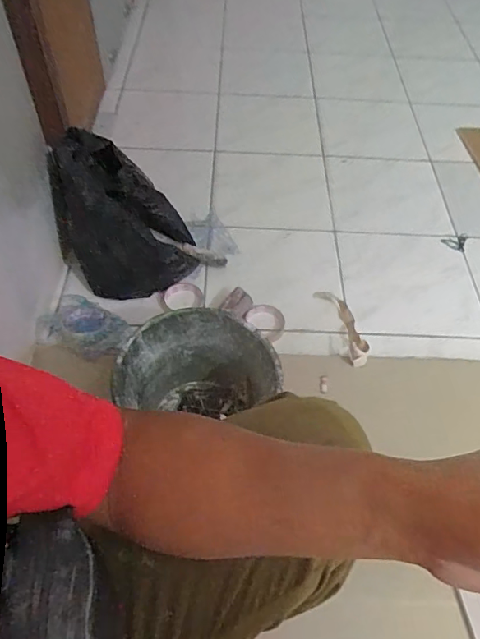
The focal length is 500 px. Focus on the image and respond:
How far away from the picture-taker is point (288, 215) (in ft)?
3.957

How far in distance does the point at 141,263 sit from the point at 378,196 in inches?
25.78

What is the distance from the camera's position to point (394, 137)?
149.9 cm

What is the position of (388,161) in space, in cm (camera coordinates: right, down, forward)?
(42.6, -45.4, 142.7)

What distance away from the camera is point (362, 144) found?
1460mm

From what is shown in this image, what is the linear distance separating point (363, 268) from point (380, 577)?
2.123 ft

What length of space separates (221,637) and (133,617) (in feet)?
0.236

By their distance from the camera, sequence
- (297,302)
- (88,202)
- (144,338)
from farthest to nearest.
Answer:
(297,302) > (88,202) > (144,338)

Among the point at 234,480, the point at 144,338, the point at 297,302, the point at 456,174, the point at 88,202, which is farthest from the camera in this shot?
the point at 456,174

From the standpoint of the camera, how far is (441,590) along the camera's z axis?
0.703 meters

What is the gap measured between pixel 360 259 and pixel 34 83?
752 millimetres

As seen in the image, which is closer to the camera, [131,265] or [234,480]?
[234,480]

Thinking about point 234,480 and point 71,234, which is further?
point 71,234

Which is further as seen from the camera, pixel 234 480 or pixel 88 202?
pixel 88 202

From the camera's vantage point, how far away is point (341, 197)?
128.4cm

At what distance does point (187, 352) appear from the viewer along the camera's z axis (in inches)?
33.79

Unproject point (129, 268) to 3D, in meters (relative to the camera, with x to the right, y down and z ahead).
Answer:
(-0.230, -0.105, 1.036)

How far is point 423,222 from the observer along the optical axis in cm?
123.6

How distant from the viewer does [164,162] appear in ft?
4.562

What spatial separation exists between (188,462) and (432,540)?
154mm

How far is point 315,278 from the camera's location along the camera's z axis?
1.092 meters

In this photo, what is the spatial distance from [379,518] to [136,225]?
2.686ft

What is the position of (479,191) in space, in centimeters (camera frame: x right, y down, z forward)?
(65.4, -34.9, 135.7)
